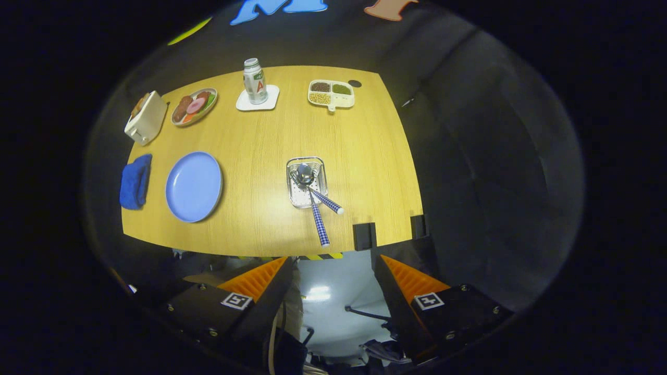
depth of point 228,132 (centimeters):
41
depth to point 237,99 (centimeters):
43
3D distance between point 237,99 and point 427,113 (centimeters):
75
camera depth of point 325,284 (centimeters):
113
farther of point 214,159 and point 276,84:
point 276,84
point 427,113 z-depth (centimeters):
58
